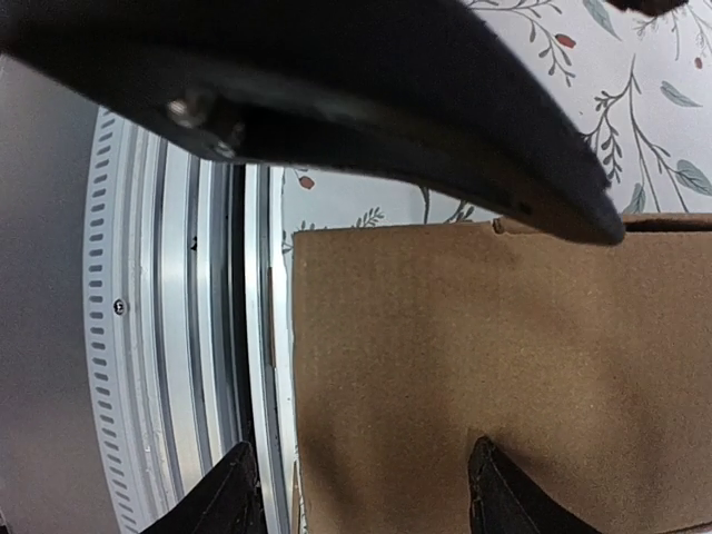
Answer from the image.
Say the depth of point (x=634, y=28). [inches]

Close to 5.5 in.

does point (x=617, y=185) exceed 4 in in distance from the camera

yes

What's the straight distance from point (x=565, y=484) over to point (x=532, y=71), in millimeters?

The distance is about 177 mm.

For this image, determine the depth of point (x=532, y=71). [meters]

About 0.158 m from the camera.

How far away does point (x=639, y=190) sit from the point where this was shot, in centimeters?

Approximately 14.2 cm.

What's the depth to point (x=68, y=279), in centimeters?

The depth is 23.9 cm.

